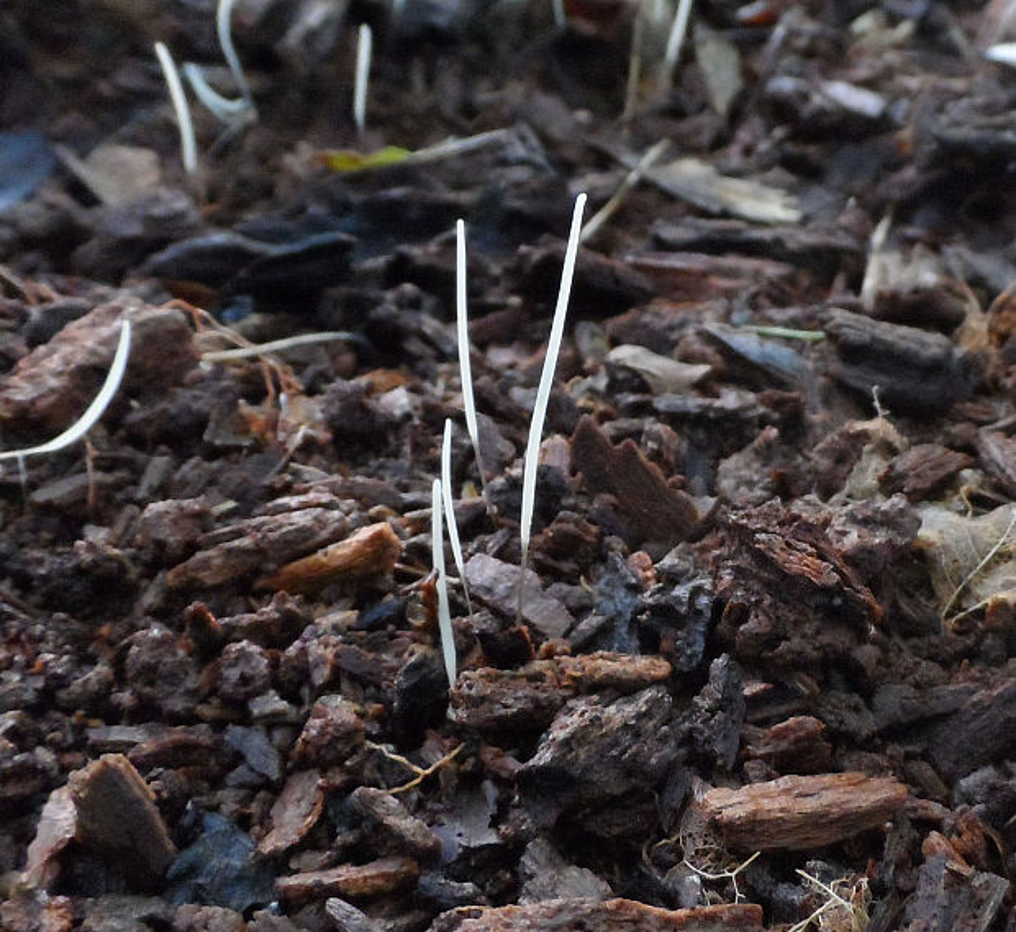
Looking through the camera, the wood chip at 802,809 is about 0.158 m away.
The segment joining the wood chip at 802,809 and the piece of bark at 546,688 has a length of 0.028 m.
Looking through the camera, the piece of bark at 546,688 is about 0.165 m away.
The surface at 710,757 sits 0.164 m from the camera.
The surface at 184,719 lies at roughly 0.168 m from the camera.
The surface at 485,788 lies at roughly 0.162 m from the camera.
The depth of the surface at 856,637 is 0.170 m.
